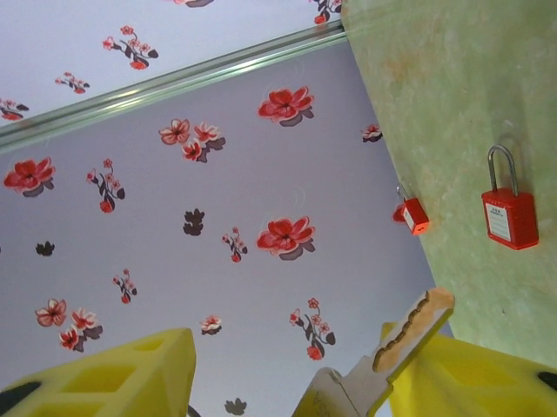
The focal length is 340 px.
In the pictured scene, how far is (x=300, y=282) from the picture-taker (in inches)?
26.45

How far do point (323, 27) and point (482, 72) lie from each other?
496 millimetres

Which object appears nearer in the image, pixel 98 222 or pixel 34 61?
pixel 34 61

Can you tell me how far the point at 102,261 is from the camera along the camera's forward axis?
706mm

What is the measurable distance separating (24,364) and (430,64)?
0.898 meters

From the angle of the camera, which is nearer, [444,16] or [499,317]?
[444,16]

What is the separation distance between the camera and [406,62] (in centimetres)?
42.2

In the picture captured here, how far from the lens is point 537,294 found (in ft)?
0.997

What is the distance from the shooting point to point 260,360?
660 mm

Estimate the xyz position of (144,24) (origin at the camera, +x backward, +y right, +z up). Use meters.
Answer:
(-0.567, -0.230, 0.312)

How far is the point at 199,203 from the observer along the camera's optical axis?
70.6 cm

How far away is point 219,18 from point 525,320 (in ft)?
2.080

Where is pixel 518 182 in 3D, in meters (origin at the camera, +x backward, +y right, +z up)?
(-0.284, 0.201, 0.023)

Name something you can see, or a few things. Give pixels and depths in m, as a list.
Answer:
- toothed blade [409, 335]: 0.078 m

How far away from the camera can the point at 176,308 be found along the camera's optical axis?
68.5 centimetres

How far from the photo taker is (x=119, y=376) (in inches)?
2.83

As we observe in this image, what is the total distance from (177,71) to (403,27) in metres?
0.481

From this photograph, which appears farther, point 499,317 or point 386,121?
point 386,121
